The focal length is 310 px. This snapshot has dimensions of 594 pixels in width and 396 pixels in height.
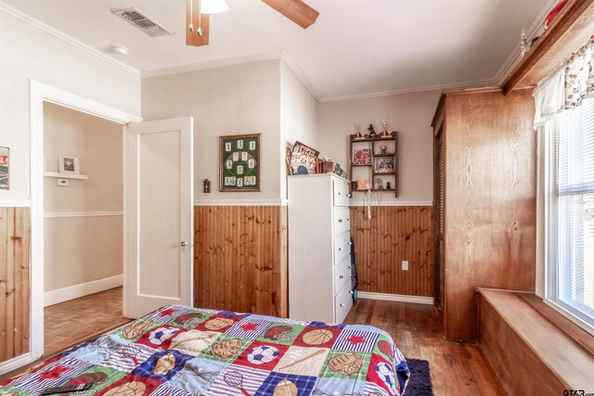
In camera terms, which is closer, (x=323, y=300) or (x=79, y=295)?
(x=323, y=300)

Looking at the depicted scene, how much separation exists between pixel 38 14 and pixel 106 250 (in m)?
3.05

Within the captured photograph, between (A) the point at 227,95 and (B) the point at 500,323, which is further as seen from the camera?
(A) the point at 227,95

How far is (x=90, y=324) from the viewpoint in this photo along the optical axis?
3115 millimetres

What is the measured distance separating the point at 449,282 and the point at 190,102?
301 centimetres

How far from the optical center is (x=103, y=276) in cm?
436

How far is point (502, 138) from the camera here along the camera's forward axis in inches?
101

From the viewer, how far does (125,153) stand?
3230mm

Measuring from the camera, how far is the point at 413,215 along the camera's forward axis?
388cm

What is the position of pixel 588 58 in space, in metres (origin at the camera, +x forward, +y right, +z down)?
(1.63, 1.52, -0.72)

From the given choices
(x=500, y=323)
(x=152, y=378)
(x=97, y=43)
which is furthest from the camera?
(x=97, y=43)

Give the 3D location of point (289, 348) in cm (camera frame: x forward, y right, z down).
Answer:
(138, -3, 66)

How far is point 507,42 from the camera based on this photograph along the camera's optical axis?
2.75 m

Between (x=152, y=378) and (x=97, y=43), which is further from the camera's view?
(x=97, y=43)

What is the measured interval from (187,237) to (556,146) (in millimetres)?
3036

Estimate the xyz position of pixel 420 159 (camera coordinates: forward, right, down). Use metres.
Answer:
(3.88, 1.53, -0.48)

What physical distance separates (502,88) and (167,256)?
3282 mm

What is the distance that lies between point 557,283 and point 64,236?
5023 millimetres

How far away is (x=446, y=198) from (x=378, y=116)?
5.65ft

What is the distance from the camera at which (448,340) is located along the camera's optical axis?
272 centimetres

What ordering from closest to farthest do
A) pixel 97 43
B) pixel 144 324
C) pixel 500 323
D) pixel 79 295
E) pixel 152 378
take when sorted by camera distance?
pixel 152 378 → pixel 144 324 → pixel 500 323 → pixel 97 43 → pixel 79 295

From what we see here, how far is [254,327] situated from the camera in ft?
5.27

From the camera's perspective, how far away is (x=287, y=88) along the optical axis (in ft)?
10.2
